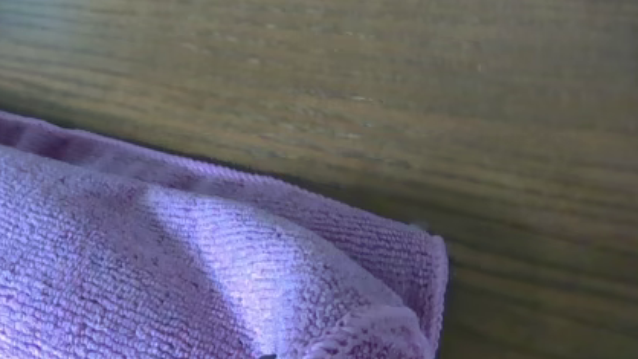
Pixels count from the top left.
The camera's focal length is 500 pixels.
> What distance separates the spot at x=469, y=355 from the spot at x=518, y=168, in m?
0.056
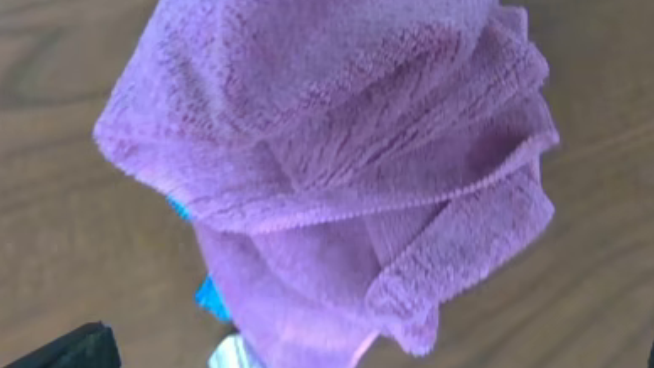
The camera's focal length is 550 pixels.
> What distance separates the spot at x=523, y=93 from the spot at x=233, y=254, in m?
0.137
